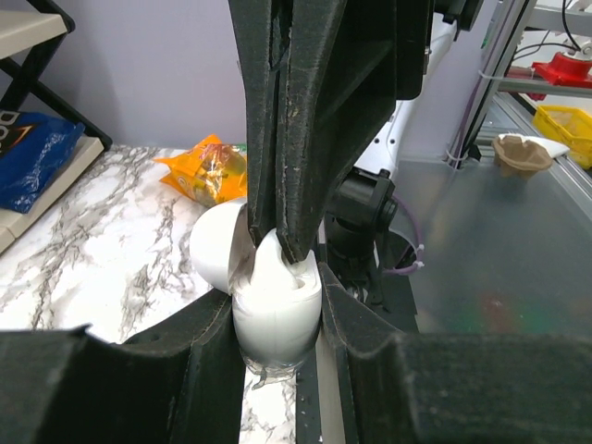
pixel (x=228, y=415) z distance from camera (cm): 6.2
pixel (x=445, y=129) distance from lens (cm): 72.8
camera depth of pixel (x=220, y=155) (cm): 57.0
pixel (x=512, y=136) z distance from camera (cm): 76.1
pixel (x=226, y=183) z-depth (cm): 54.8
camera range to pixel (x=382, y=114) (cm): 13.6
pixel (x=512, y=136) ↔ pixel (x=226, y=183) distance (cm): 61.6
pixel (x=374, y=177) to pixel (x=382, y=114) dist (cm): 30.1
